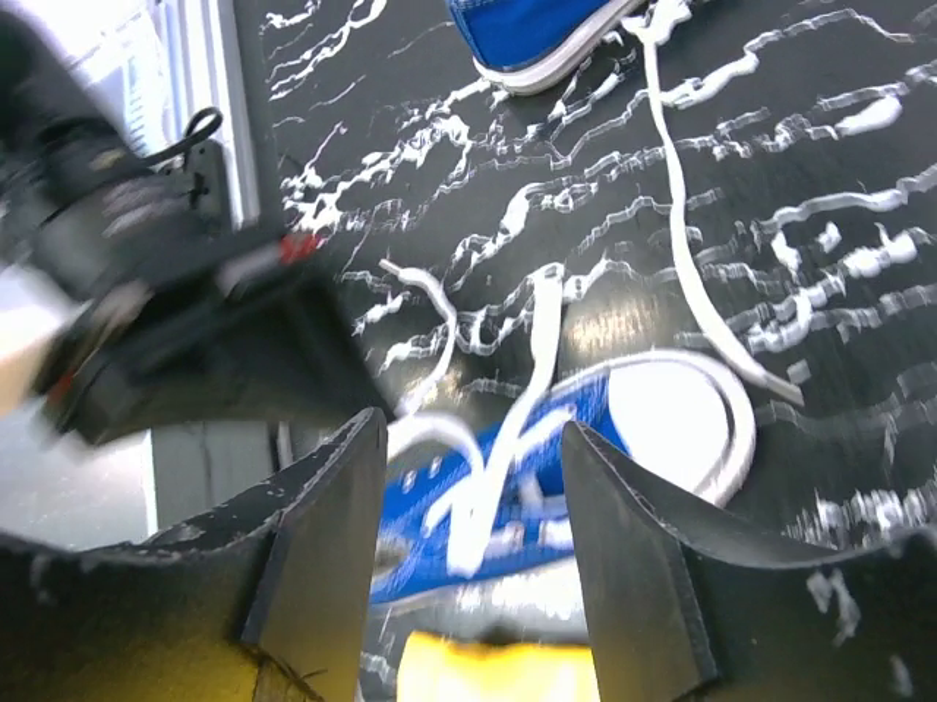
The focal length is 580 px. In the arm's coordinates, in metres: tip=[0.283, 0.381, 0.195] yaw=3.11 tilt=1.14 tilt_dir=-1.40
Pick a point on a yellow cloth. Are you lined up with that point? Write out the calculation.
Yellow cloth: at (441, 672)
Spot straight below the gripper: (606, 459)
Gap right in the image ~ -0.081 m
Gap up in the image ~ -0.105 m
Image right, in the arm's axes = (cos(yaw), sin(yaw)) = (cos(3.11), sin(3.11)) = (-1.000, 0.032)
Image up, in the arm's axes = (-sin(yaw), cos(yaw)) = (-0.032, -1.000)
Move = gap right * image right + gap up * image up = -0.081 * (-1.000, 0.032) + (-0.105) * (-0.032, -1.000) = (0.084, 0.102) m
Target = tip + move = (0.283, 0.381) + (0.084, 0.102) = (0.367, 0.483) m
Length of the move = sqrt(0.084**2 + 0.102**2) = 0.132 m
Lined up (within 0.02 m)? 0.132 >= 0.02, so no
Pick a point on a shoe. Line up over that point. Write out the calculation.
Shoe: at (529, 44)
Spot straight below the gripper: (606, 459)
Gap right in the image ~ -0.020 m
Gap up in the image ~ 0.235 m
Image right, in the arm's axes = (cos(yaw), sin(yaw)) = (cos(3.11), sin(3.11)) = (-1.000, 0.032)
Image up, in the arm's axes = (-sin(yaw), cos(yaw)) = (-0.032, -1.000)
Move = gap right * image right + gap up * image up = -0.020 * (-1.000, 0.032) + 0.235 * (-0.032, -1.000) = (0.012, -0.236) m
Target = tip + move = (0.283, 0.381) + (0.012, -0.236) = (0.295, 0.145) m
Length of the move = sqrt(0.012**2 + (-0.236)**2) = 0.236 m
Already lined up (within 0.02 m)? 0.236 >= 0.02, so no
